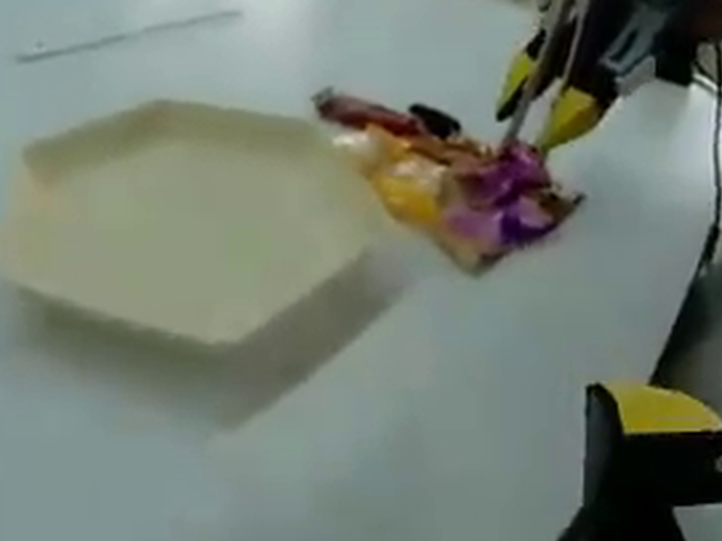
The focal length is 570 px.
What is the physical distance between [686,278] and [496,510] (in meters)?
0.227

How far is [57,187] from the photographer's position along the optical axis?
308mm

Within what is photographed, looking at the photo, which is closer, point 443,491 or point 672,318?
point 443,491

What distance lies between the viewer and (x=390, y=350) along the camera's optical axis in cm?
27.1

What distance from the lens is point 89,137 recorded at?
1.055ft

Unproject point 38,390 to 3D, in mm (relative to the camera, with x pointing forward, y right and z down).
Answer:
(214, -135, 58)

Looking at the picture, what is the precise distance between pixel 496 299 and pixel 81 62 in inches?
17.32

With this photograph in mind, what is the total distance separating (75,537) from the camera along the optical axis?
17.1 centimetres

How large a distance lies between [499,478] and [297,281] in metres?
0.142

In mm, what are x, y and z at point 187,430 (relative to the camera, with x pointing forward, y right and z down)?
(219, -67, 68)

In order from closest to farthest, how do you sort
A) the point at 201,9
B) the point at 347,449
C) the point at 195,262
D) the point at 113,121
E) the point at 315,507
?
the point at 315,507, the point at 347,449, the point at 195,262, the point at 113,121, the point at 201,9

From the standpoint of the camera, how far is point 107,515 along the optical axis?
0.182 metres

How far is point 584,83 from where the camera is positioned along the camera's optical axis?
327 mm

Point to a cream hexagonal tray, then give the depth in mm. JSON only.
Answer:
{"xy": [190, 225], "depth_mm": 309}

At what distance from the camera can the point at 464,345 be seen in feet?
0.915

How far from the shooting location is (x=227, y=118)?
36.0 centimetres

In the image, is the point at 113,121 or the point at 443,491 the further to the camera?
the point at 113,121

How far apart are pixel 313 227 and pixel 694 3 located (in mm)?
299
